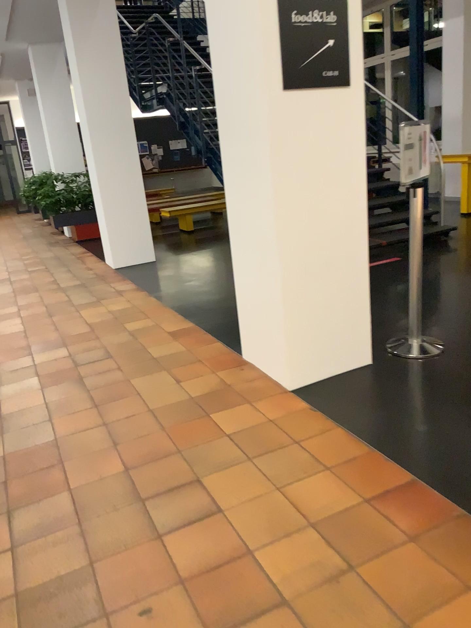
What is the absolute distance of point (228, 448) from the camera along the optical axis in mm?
2430

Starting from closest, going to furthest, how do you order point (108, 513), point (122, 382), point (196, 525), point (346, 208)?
point (196, 525) < point (108, 513) < point (346, 208) < point (122, 382)

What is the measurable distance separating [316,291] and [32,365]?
84.2 inches

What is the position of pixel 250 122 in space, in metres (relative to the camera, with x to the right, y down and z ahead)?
(0.08, -0.96, 2.69)

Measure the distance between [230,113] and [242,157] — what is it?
0.23 meters

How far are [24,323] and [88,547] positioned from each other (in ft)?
10.3

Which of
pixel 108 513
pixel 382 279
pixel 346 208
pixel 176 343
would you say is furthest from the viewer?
pixel 382 279

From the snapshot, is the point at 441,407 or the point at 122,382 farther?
the point at 122,382

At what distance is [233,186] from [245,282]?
1.89 ft

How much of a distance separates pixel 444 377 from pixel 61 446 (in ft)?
6.80

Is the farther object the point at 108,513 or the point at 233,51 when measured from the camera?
the point at 233,51

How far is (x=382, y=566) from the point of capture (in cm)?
167

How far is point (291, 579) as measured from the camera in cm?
166

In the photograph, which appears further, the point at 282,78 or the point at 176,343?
the point at 176,343

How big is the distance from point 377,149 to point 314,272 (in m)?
0.76

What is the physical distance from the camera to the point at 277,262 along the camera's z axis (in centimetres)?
273

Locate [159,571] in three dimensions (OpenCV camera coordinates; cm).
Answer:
(-25, 90, 176)

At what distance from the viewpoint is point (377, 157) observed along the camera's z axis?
2869 mm

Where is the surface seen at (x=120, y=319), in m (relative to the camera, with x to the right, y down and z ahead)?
(-1.00, 0.10, 4.56)

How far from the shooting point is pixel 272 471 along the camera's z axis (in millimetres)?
2229

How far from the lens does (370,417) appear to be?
8.44 ft

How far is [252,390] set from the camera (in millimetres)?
3014

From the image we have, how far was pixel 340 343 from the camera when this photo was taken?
3.07 meters
